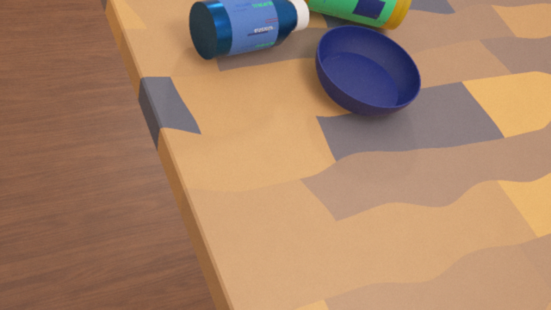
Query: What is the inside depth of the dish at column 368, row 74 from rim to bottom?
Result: About 1.0 inches.
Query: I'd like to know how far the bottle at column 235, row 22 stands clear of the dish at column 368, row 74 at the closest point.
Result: About 0.7 inches.
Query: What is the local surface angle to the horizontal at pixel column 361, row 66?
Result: About 0 deg.
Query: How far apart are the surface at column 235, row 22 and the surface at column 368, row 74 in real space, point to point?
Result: About 6.0 inches.
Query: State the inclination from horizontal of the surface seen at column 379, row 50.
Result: About 64 deg.
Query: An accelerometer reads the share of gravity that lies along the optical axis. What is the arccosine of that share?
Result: About 40 deg.
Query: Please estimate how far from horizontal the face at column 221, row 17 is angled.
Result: About 24 deg.
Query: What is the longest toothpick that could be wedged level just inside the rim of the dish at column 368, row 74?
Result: About 4.0 inches.
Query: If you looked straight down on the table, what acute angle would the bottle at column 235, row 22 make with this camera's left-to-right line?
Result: About 31 deg.
